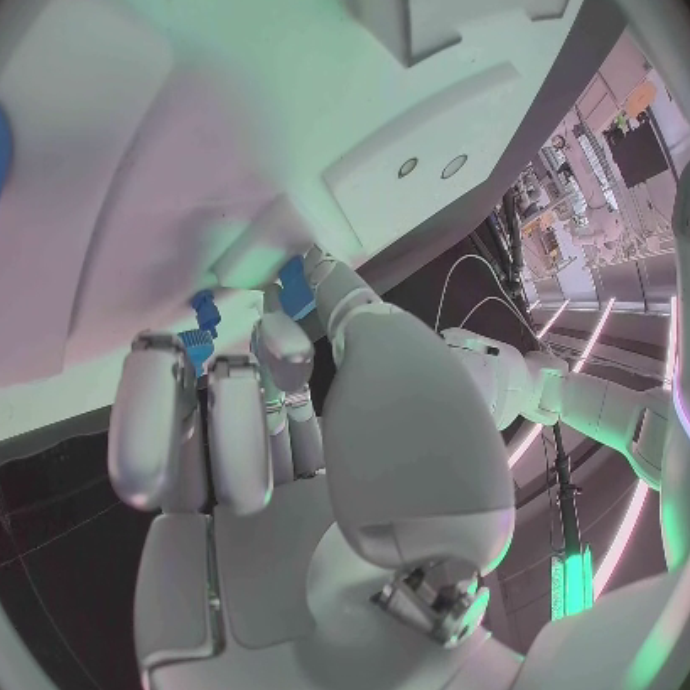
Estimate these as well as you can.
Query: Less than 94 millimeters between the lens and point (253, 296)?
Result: no
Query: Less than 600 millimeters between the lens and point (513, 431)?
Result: no
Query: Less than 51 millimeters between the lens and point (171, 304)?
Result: no
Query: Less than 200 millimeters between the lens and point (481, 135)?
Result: yes
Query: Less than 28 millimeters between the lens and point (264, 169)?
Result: no
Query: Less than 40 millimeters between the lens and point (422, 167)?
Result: no
